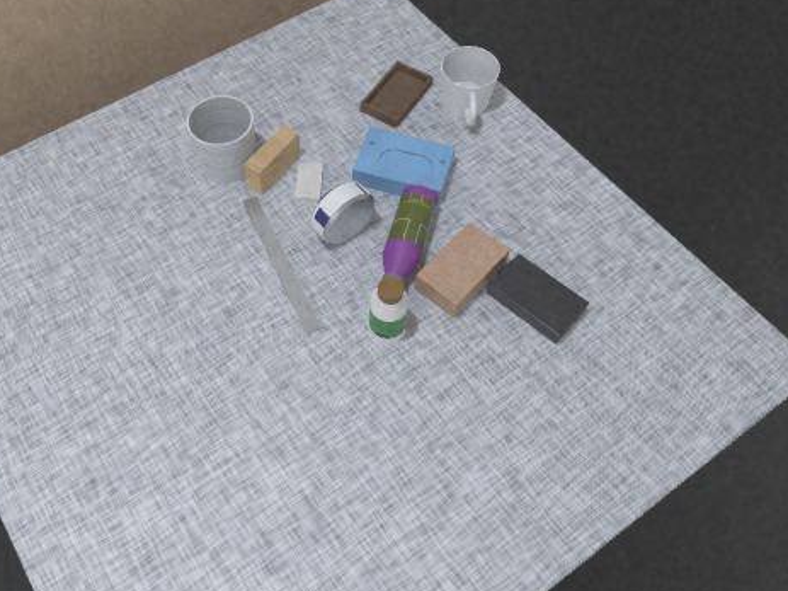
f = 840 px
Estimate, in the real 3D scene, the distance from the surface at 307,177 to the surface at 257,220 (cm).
9.7
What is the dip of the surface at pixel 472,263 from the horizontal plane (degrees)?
0
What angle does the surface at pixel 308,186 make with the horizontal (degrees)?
0
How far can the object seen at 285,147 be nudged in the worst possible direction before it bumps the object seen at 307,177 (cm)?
0.9
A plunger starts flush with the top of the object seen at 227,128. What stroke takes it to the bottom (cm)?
9.0
